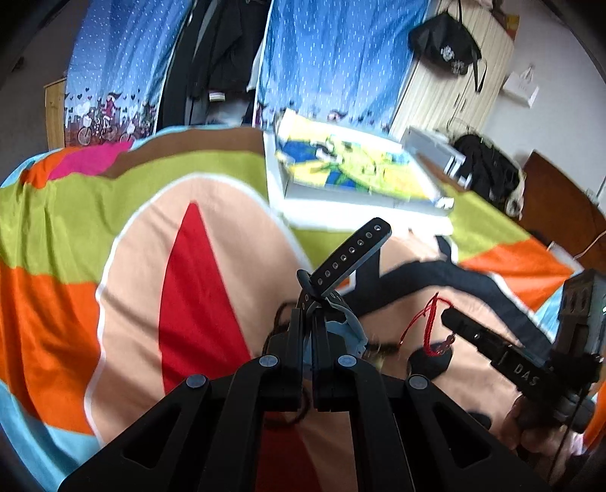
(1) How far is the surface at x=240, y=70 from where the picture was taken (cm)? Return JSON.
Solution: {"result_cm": 74.5}
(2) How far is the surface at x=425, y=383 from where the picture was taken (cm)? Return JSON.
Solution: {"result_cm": 6.2}
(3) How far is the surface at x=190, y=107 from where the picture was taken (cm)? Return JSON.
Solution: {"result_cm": 79.3}
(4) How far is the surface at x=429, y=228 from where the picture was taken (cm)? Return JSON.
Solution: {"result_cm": 39.5}
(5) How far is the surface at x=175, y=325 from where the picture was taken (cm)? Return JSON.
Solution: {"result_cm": 21.2}
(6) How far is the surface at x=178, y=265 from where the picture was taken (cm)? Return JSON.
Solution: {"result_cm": 23.5}
